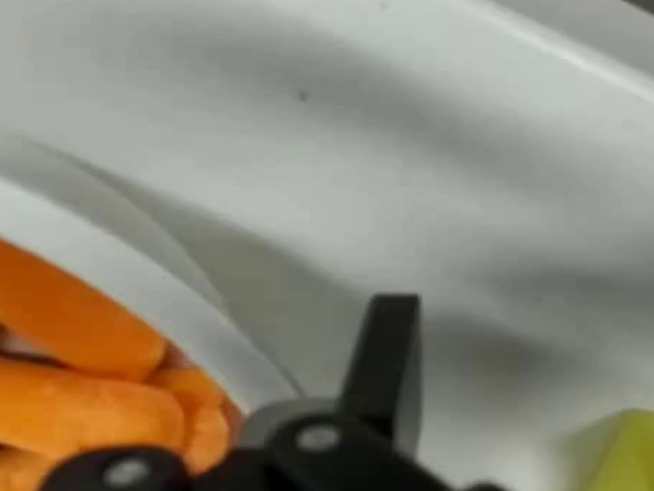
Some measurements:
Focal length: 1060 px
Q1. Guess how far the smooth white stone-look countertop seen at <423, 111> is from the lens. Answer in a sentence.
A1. Relative to the camera, the smooth white stone-look countertop seen at <423, 111> sits at a depth of 17.1 centimeters.

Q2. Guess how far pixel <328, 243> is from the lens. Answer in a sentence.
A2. Relative to the camera, pixel <328, 243> sits at a depth of 18.6 centimeters.

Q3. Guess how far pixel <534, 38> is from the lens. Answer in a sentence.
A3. Relative to the camera, pixel <534, 38> sits at a depth of 16.3 centimeters.

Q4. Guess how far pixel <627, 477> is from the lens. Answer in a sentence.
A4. Relative to the camera, pixel <627, 477> sits at a depth of 19.4 centimeters.

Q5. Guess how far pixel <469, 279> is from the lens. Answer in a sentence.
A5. Relative to the camera, pixel <469, 279> sits at a depth of 18.9 centimeters.

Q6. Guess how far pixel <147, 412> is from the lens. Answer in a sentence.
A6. Relative to the camera, pixel <147, 412> sits at a depth of 17.5 centimeters.

